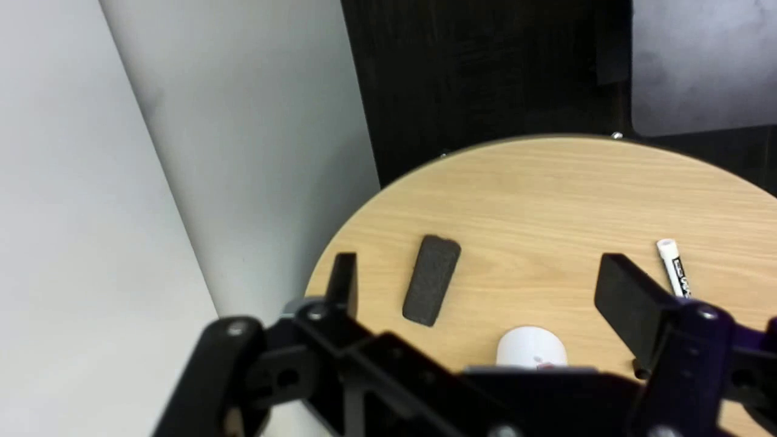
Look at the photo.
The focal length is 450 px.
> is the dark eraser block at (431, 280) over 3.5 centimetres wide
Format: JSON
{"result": true}
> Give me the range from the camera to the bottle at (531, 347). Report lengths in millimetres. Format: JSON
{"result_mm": 562}
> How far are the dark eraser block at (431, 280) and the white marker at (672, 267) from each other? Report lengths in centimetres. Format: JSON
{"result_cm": 28}
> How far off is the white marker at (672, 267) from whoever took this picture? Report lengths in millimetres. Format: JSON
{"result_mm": 511}
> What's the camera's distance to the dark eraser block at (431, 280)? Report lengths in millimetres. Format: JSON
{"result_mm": 579}
